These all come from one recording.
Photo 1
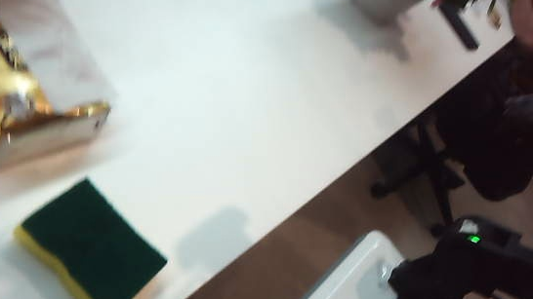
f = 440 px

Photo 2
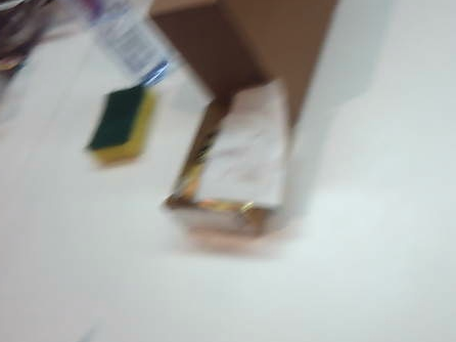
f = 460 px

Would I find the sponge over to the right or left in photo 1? Left
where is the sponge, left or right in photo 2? Left
